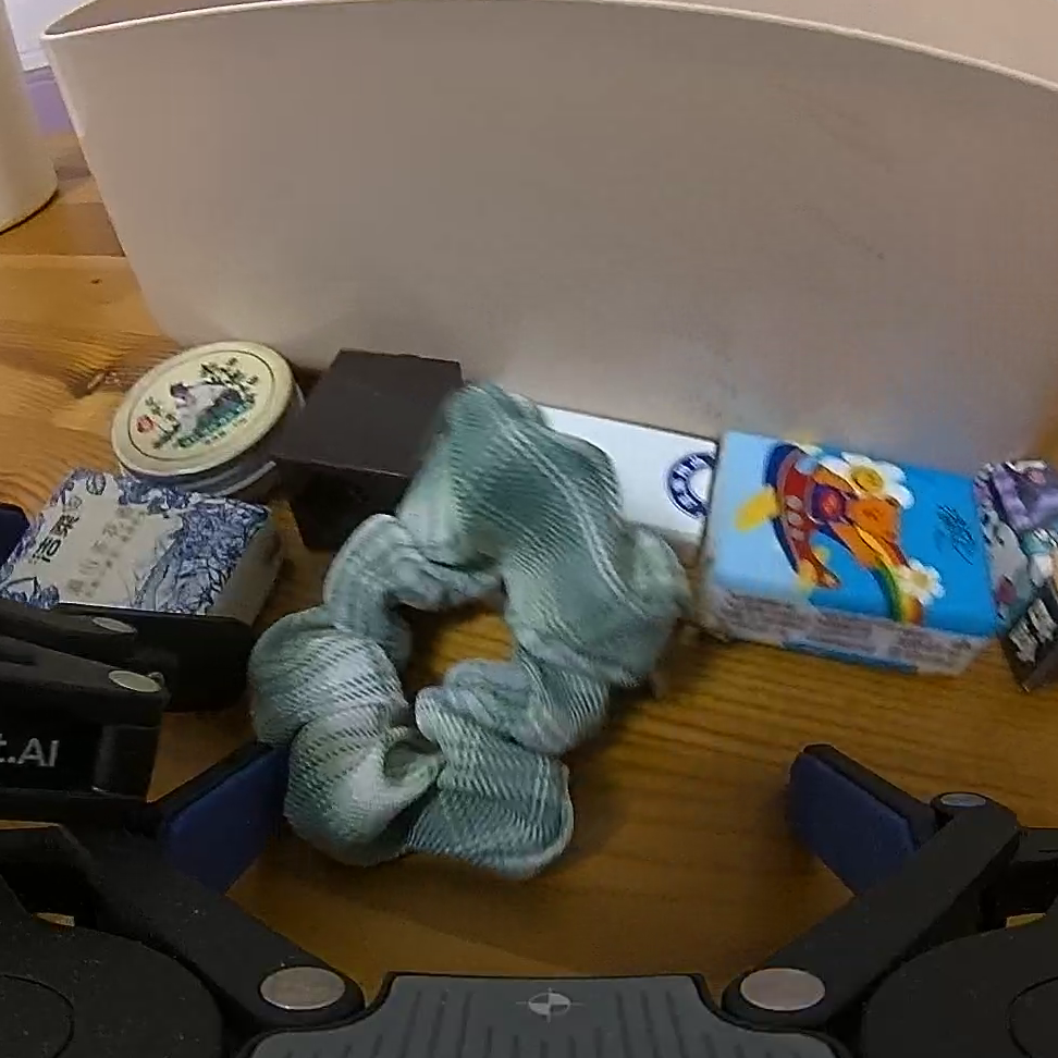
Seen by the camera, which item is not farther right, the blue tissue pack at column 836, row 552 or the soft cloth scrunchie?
the soft cloth scrunchie

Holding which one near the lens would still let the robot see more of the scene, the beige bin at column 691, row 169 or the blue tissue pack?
the blue tissue pack

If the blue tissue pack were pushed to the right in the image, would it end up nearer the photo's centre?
no

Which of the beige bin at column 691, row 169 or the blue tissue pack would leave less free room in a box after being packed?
the beige bin

